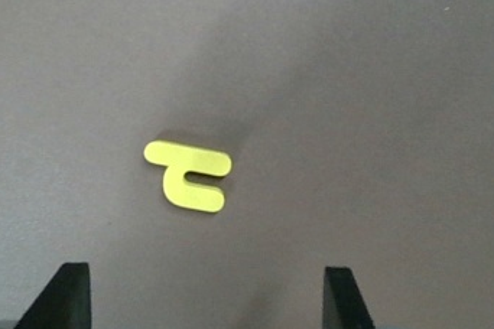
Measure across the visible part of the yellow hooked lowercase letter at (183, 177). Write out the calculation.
Physical span ≈ 2.4 cm
Edges: (177, 207), (190, 147)
Apparent span = sqrt((190 - 177)^2 + (207 - 147)^2) = 61 px
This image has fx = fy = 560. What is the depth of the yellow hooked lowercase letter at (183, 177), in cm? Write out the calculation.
Distance = focal length * physical span / apparent span = 560 * 2.4 / 61 = 22.0 cm
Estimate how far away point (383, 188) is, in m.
0.230
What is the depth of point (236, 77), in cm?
22.4
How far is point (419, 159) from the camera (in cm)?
23.1
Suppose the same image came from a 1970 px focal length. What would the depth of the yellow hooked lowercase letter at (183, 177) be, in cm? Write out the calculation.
Distance = focal length * physical span / apparent span = 1970 * 2.4 / 61 = 77.5 cm
